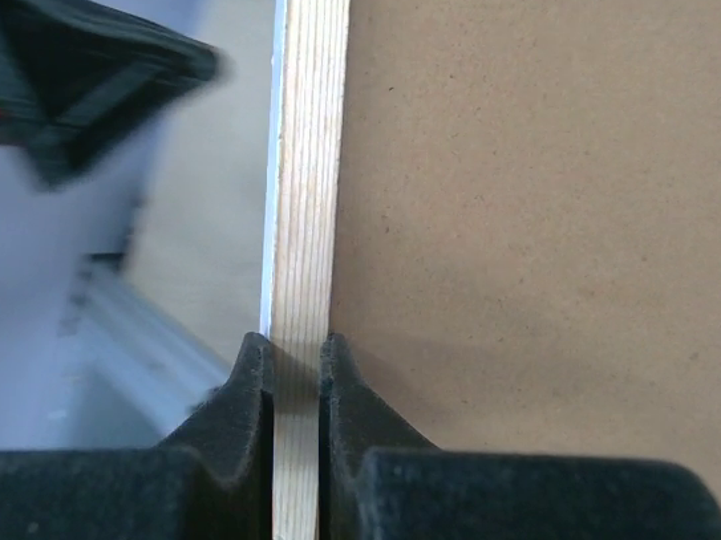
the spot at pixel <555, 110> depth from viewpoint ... 6 inches
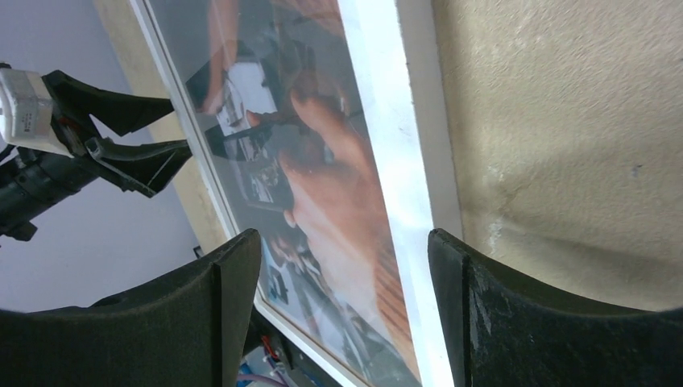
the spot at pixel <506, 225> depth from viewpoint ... 6 inches
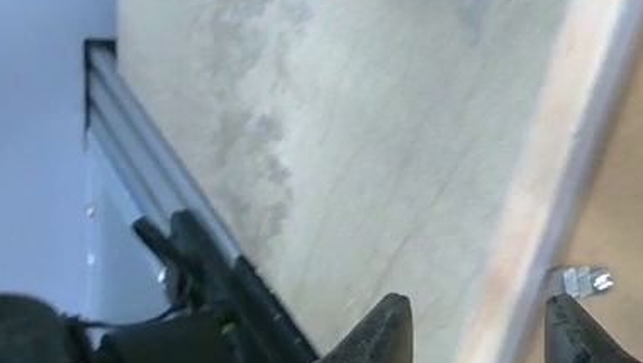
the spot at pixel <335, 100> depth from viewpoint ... 12 inches
